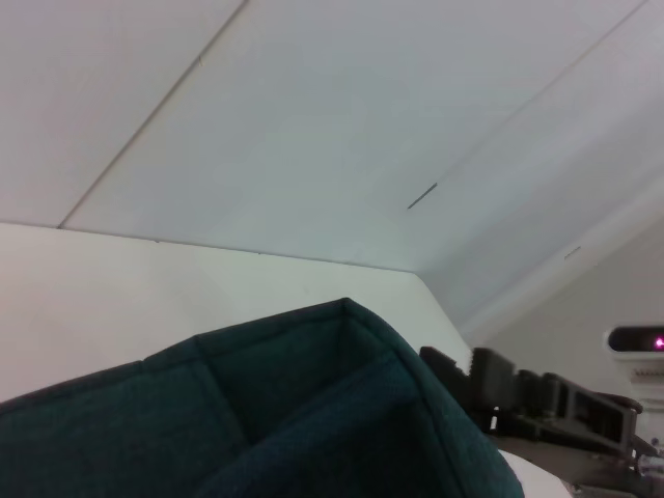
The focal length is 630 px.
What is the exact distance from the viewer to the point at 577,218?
3.512 ft

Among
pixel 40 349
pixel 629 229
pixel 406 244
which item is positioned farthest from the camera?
pixel 629 229

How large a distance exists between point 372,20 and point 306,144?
116 mm

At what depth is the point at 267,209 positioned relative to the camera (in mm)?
550

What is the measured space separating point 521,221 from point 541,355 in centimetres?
67.9

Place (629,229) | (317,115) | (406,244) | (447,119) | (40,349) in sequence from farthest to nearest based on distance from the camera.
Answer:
(629,229) > (406,244) > (447,119) > (317,115) > (40,349)

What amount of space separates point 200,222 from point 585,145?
52.2 cm

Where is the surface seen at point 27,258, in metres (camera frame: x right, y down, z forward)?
(-0.188, 0.004, 0.402)

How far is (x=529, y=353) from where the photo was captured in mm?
1518

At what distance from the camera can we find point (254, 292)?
567 mm

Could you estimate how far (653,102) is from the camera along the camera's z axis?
78.1 centimetres

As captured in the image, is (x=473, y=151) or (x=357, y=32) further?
(x=473, y=151)

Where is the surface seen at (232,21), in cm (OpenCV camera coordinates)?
(-5.2, -13.0, 35.7)

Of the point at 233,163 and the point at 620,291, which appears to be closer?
the point at 233,163

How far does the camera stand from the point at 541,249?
1129 millimetres

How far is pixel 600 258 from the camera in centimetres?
141.9

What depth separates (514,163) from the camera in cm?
73.4

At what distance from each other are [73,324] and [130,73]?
0.16m

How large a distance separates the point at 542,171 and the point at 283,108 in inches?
18.51

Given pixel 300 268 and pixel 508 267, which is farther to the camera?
pixel 508 267

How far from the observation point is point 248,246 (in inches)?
23.25

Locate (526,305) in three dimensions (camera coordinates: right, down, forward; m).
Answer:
(0.463, 0.124, 1.465)

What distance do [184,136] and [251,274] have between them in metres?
0.19
